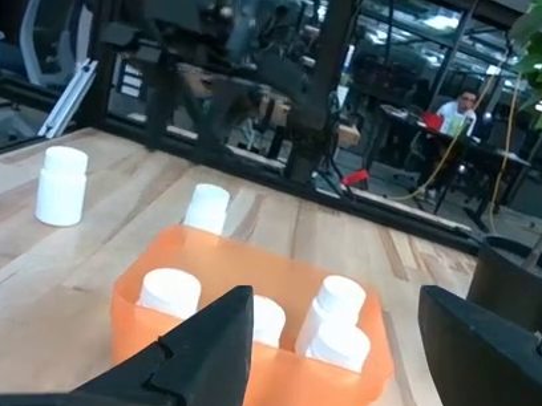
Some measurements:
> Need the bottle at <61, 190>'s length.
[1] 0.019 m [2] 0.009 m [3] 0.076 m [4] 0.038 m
[3]
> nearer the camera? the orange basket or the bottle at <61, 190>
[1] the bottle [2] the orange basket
[2]
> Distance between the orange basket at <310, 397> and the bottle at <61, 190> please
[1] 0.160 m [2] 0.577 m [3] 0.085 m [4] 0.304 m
[4]
